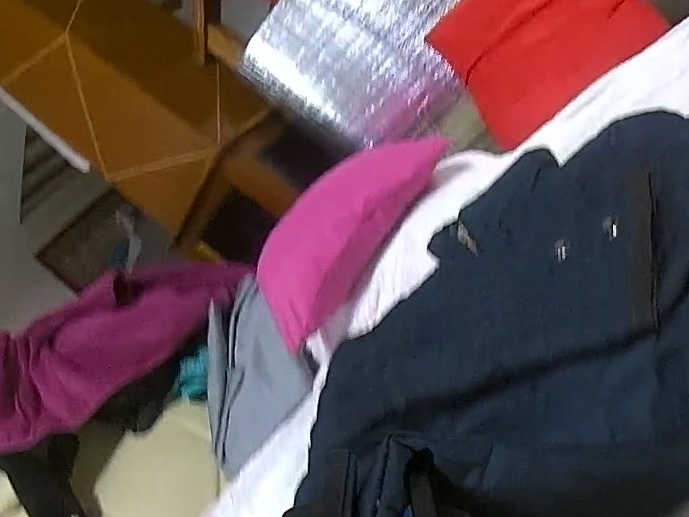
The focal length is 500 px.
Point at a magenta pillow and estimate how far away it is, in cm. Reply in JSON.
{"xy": [327, 240], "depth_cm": 73.7}
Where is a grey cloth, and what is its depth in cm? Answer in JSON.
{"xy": [260, 378], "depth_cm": 89.8}
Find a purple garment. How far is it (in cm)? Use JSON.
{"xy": [44, 378], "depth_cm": 84.4}
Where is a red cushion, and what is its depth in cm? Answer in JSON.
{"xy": [552, 17], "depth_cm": 66.8}
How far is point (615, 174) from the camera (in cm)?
30.4
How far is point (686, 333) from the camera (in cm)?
20.4
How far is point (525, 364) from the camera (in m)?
0.281
